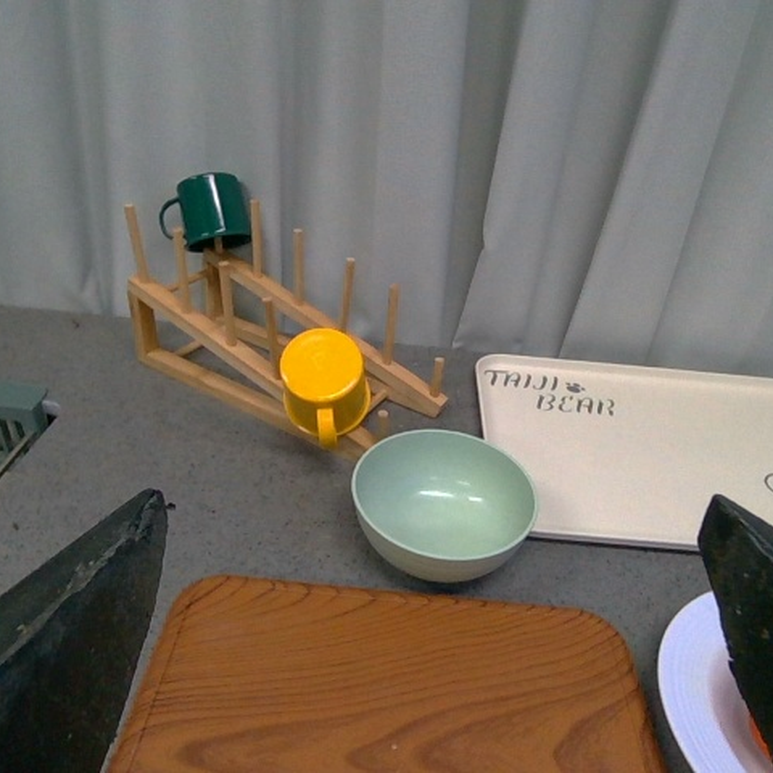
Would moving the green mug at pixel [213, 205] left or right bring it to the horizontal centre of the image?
right
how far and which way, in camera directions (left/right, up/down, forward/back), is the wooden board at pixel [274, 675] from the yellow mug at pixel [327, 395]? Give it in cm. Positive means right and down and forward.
-2.5, +17.0, -11.5
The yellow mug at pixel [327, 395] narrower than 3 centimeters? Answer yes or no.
No.
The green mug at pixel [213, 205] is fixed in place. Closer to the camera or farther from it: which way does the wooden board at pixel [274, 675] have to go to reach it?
farther
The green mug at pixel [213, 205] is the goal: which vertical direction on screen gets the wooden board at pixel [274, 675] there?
up
